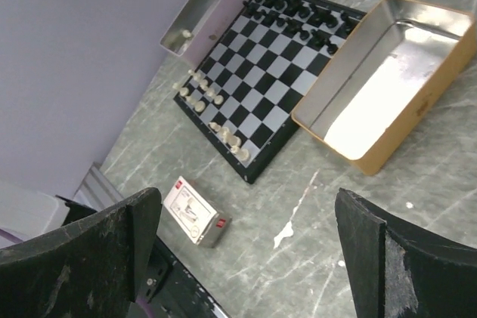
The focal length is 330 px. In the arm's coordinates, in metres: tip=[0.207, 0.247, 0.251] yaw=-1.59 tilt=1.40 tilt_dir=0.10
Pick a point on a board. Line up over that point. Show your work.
Board: pixel (261, 66)
Where the gripper would land: (389, 269)
Gap right in the image ≈ -0.135 m
Gap up in the image ≈ 0.318 m
Image right, in the arm's axes = (cos(yaw), sin(yaw)) = (cos(-1.59), sin(-1.59)) = (-0.019, -1.000)
Image up, in the arm's axes = (-sin(yaw), cos(yaw)) = (1.000, -0.019)
Move = gap right × image right + gap up × image up = -0.135 × (-0.019, -1.000) + 0.318 × (1.000, -0.019) = (0.321, 0.129) m
Goal = tip + move = (0.207, 0.247) + (0.321, 0.129) = (0.528, 0.376) m
Length of the move = √(0.321² + 0.129²) = 0.346 m
Lined up to begin with (within 0.02 m)? 0.346 ≥ 0.02, so no
